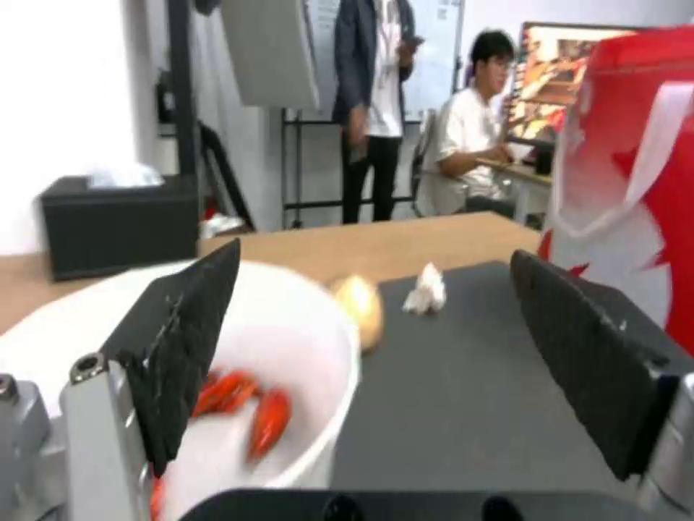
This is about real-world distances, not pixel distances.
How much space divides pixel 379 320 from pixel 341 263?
0.820 feet

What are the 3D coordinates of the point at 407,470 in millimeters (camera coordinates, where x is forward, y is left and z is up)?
(292, -51, -132)

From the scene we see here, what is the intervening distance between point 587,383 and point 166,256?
22.32 inches

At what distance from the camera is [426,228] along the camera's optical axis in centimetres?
83.4

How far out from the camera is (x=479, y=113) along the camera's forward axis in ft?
6.808

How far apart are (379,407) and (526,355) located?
209 mm

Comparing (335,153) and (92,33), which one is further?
(335,153)

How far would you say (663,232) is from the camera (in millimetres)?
343

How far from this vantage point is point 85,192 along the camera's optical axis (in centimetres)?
48.3

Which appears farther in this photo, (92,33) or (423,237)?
(423,237)

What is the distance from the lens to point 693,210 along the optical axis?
0.324 meters

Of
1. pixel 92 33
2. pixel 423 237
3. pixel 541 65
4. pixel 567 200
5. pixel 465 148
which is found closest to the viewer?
pixel 567 200

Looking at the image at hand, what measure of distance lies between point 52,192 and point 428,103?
3.118 metres

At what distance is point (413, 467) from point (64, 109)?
63.8 centimetres

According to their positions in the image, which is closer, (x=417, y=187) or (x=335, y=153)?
(x=417, y=187)

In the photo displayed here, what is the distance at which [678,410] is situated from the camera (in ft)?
0.223

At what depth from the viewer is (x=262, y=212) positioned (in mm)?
2929

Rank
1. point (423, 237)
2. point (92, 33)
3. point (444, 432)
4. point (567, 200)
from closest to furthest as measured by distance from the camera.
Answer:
point (444, 432), point (567, 200), point (92, 33), point (423, 237)

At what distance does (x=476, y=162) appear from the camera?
1.773 meters

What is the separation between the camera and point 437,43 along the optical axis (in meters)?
3.072

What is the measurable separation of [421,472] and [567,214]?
301 millimetres

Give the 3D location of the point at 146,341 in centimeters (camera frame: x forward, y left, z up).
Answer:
(7.9, 4.5, -1.4)

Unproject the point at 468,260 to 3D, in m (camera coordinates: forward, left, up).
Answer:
(0.690, -0.241, -0.002)
